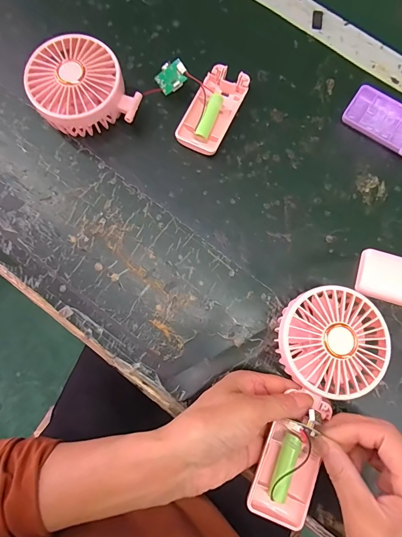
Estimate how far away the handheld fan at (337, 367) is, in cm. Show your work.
Edge pixels: (357, 291), (249, 510)
True span ~ 19.1 cm
Apparent span = sqrt((357 - 249)**2 + (510 - 291)**2) = 244 px
Focal length ~ 330 px
Distance = focal length * true span / apparent span = 330 * 19.1 / 244 = 25.8 cm
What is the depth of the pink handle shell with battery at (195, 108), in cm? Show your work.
Edge pixels: (240, 71), (198, 153)
True span ~ 9.4 cm
Apparent span = sqrt((240 - 198)**2 + (153 - 71)**2) = 92 px
Distance = focal length * true span / apparent span = 330 * 9.4 / 92 = 33.7 cm
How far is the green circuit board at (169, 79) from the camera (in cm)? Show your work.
Edge pixels: (158, 85), (185, 67)
True span ~ 3.3 cm
Apparent span = sqrt((185 - 158)**2 + (85 - 67)**2) = 32 px
Distance = focal length * true span / apparent span = 330 * 3.3 / 32 = 34.0 cm
